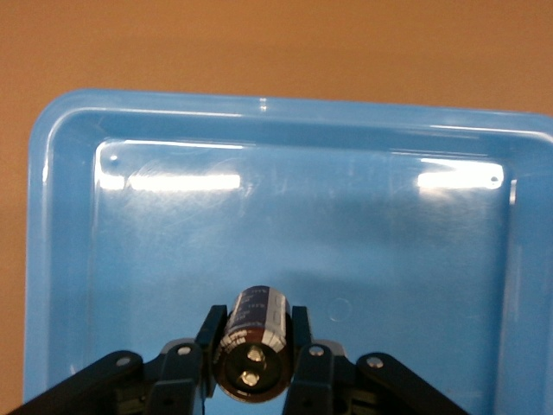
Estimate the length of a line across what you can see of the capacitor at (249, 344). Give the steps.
Actual size: about 2.7 cm
Endpoints: (219, 344), (291, 344)
Size in pixels = 291 - 219 = 72 px
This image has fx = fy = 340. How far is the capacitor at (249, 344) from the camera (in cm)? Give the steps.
Distance from the camera = focal length * actual size / size in pixels = 340 * 2.7 / 72 = 12.8 cm
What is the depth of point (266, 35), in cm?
22.5
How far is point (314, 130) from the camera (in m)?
0.205
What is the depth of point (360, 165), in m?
0.226
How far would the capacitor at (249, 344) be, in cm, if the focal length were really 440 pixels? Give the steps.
Distance from the camera = focal length * actual size / size in pixels = 440 * 2.7 / 72 = 16.5 cm
